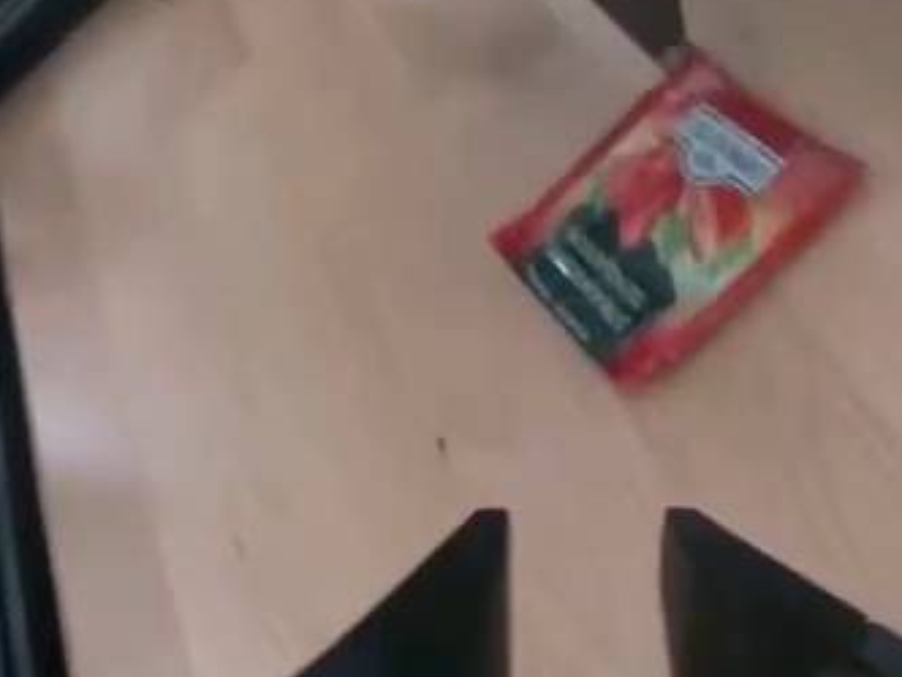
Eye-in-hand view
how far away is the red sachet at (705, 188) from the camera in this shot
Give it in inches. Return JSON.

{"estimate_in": 8.7}

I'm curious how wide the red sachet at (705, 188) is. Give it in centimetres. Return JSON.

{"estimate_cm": 7.4}

